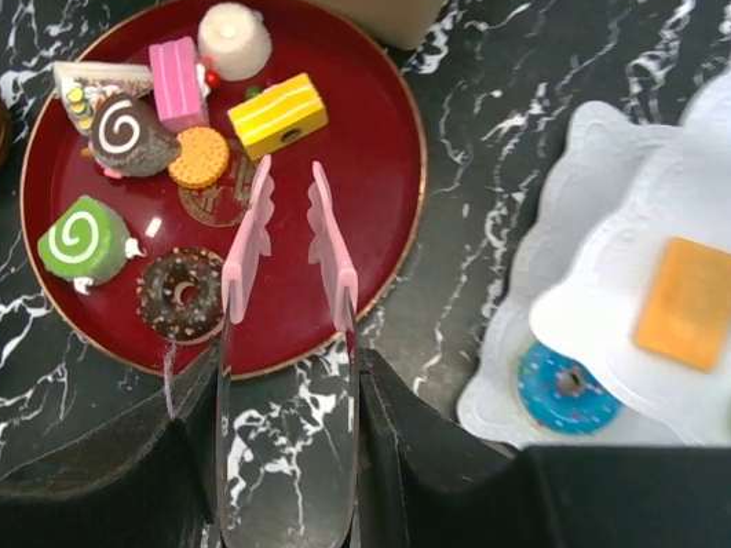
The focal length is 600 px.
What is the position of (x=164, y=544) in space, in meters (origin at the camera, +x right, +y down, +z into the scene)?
(-0.028, 0.038, 0.080)

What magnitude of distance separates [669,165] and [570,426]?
0.551ft

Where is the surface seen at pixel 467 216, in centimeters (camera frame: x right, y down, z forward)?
(7.3, -4.1, 44.0)

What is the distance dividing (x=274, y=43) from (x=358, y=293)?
0.214m

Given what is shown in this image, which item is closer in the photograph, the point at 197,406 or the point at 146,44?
the point at 197,406

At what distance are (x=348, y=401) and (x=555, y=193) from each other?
0.660 ft

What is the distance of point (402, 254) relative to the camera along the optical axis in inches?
16.05

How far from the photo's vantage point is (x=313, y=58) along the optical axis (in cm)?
47.1

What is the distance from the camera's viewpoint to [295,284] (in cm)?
43.0

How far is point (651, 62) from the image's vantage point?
461 mm

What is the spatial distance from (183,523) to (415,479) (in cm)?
4.4

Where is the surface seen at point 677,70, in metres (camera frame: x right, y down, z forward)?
(0.228, -0.149, 0.458)

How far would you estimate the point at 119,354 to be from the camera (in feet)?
1.318

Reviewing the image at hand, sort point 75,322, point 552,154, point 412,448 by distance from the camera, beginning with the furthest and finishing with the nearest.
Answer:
point 552,154, point 75,322, point 412,448

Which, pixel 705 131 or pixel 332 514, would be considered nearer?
pixel 705 131

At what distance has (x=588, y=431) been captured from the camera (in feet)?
1.244

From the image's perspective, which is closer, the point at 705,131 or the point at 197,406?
the point at 197,406

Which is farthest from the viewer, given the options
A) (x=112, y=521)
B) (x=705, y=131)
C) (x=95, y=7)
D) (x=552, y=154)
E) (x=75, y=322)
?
(x=95, y=7)

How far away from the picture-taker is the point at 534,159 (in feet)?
1.469

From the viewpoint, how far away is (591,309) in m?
0.284

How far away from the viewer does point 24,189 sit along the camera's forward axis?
430 mm

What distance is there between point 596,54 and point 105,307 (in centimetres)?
41.3

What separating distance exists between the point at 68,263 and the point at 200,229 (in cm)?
9.6
